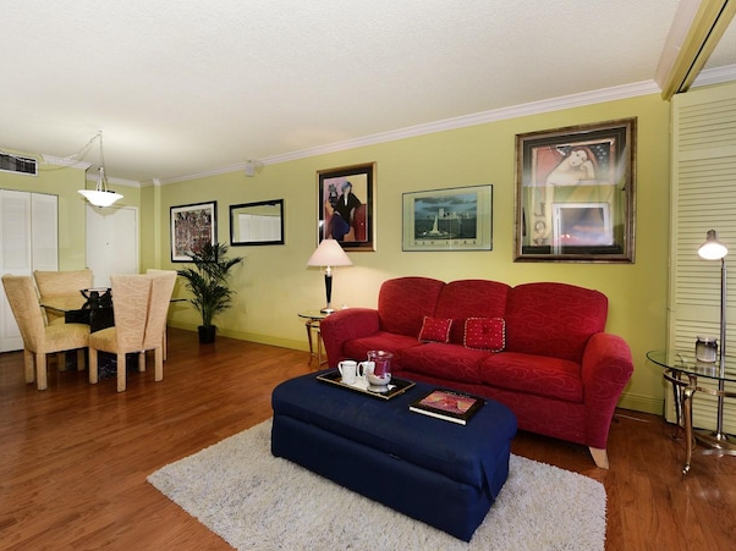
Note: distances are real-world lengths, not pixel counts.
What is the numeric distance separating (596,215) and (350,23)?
2.37m

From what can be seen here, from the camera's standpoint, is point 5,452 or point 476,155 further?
point 476,155

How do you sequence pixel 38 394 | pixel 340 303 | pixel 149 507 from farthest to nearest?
pixel 340 303 > pixel 38 394 > pixel 149 507

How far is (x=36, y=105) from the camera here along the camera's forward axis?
3.22m

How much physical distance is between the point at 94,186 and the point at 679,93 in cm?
727

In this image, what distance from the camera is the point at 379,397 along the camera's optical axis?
6.77 feet

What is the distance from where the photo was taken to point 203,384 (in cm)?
359

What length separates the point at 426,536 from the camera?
1651 millimetres

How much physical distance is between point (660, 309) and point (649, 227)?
0.63 m

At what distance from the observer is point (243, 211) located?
5401mm

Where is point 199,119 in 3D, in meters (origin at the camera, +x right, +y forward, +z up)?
(-1.63, 3.59, 1.51)

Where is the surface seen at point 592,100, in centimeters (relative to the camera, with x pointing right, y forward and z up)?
(182, 311, 143)

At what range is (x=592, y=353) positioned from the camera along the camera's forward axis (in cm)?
239

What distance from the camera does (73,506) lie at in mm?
1833

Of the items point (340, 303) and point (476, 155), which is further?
point (340, 303)

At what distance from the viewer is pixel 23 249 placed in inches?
186

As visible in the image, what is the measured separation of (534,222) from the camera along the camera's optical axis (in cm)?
334

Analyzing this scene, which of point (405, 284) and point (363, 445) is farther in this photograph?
point (405, 284)

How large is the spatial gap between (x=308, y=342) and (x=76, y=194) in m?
3.91

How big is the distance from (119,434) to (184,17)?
266 centimetres

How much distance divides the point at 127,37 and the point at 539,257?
3399mm

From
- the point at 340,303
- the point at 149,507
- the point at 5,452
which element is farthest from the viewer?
the point at 340,303

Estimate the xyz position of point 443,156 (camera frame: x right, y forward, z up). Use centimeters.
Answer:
(75, 380, 119)
